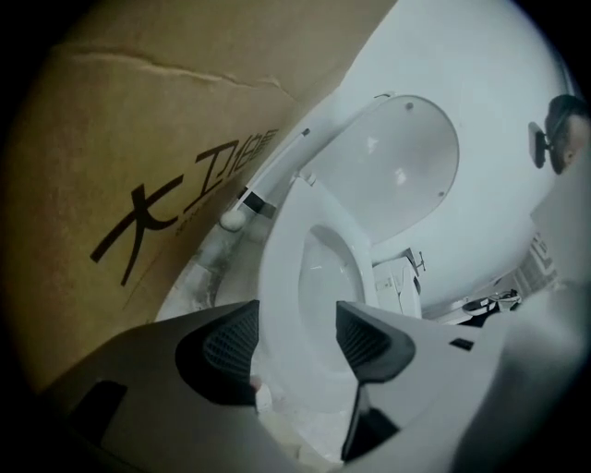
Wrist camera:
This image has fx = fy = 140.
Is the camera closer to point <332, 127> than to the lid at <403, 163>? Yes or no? no
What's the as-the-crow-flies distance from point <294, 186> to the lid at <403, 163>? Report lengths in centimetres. 27.9 cm
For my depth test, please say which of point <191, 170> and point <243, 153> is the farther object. point <243, 153>
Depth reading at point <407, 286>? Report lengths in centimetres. 61.7 cm
